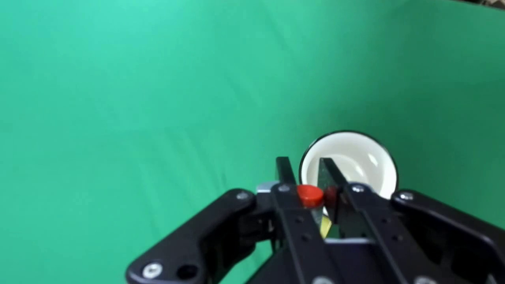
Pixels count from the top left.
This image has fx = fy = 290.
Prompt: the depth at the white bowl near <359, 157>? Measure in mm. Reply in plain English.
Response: The image puts the white bowl near <359, 157> at a depth of 307 millimetres.

